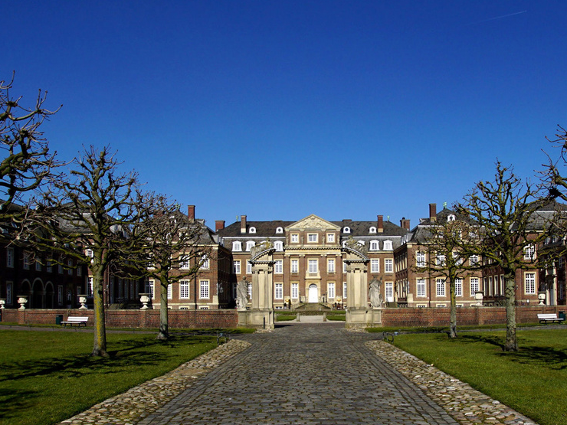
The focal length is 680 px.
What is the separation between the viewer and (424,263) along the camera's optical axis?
6795cm

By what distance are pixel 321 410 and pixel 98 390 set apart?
510cm

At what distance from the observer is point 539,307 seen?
41167 millimetres

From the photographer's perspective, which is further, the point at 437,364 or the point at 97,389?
the point at 437,364

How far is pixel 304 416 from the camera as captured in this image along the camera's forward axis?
1097 cm

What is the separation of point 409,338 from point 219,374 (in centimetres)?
1412

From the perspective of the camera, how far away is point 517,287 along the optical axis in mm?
68276

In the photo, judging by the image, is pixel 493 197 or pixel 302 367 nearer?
pixel 302 367

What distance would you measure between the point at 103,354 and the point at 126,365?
226cm

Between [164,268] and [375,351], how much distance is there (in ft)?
38.6

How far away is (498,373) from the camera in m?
16.1

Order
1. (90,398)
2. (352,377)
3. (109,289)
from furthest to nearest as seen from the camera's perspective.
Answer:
(109,289) > (352,377) > (90,398)

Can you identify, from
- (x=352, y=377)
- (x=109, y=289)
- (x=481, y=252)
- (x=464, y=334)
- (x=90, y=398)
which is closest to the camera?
(x=90, y=398)

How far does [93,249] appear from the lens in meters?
22.8

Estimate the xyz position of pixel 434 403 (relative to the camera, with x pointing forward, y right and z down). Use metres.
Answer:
(12.23, 2.76, 3.49)

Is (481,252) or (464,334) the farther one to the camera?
(464,334)

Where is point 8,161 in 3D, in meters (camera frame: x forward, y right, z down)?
(13.34, -5.28, -0.97)

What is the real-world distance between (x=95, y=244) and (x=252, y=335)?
48.0ft

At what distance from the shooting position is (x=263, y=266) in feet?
136

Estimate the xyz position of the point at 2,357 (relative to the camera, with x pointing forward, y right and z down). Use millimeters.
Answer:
(20930, -8587, 4483)

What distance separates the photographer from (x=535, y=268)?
80.8 ft

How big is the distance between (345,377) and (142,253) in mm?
12978

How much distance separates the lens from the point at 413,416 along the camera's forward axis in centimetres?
1102
